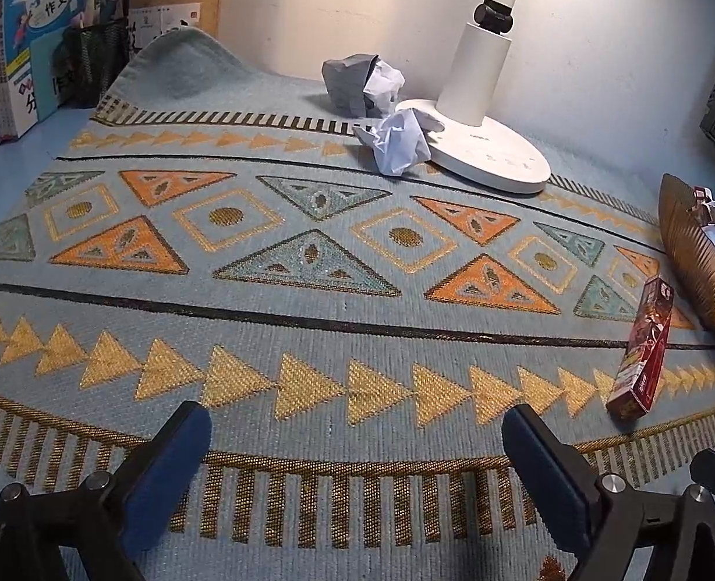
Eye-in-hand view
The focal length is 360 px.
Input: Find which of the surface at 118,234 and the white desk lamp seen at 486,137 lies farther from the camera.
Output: white desk lamp seen at 486,137
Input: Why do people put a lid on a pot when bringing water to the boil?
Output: To trap heat so it boils faster
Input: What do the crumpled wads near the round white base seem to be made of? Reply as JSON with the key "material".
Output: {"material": "paper"}
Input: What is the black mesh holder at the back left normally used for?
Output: Holding pens and other stationery
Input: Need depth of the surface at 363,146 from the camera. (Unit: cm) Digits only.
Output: 26.8
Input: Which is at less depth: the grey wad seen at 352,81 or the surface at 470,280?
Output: surface at 470,280
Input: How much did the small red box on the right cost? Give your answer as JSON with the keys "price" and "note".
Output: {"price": null, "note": "The photo can't show what the box cost."}
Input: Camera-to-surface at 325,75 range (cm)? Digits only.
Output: 29.2
